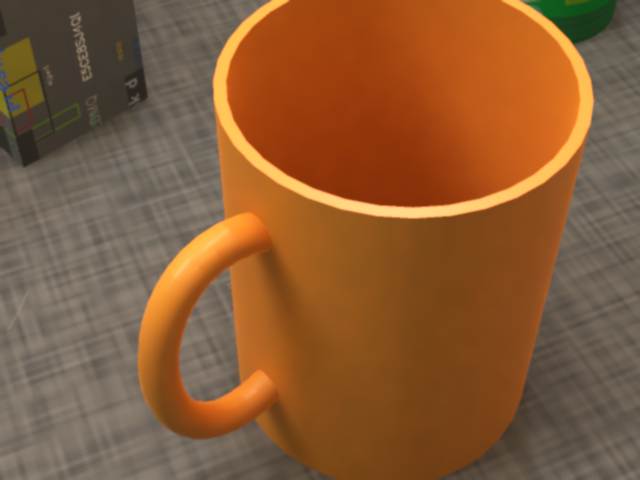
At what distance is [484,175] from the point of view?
0.323m

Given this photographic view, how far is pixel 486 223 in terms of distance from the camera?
23.4cm

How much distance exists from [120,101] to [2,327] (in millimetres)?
107

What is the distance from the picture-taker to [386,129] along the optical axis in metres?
0.326

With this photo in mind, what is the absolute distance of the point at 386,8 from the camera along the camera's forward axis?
11.55 inches

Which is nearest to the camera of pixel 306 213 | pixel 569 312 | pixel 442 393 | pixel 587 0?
pixel 306 213

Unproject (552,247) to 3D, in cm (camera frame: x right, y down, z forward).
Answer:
(5.7, 0.2, 26.6)

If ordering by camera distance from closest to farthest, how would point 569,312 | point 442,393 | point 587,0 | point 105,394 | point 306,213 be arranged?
point 306,213
point 442,393
point 105,394
point 569,312
point 587,0

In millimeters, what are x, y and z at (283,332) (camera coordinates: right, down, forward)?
(-9, 24, 275)

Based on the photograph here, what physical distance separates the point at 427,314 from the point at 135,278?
5.58 inches

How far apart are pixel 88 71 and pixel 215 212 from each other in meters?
0.071

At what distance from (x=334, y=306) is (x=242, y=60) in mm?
67

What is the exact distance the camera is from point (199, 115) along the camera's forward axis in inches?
16.53

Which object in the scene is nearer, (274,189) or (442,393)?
(274,189)

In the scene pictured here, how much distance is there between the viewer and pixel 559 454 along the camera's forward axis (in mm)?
320

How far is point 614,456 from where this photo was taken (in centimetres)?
32.0

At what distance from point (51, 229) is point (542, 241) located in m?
0.192

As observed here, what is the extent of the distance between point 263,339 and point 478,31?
0.101 meters

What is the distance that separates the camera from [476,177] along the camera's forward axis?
327 mm

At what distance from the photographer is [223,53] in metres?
0.265

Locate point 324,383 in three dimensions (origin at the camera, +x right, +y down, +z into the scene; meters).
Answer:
(0.001, 0.037, 0.281)

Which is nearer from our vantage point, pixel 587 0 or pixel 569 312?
pixel 569 312

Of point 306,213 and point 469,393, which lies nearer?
point 306,213
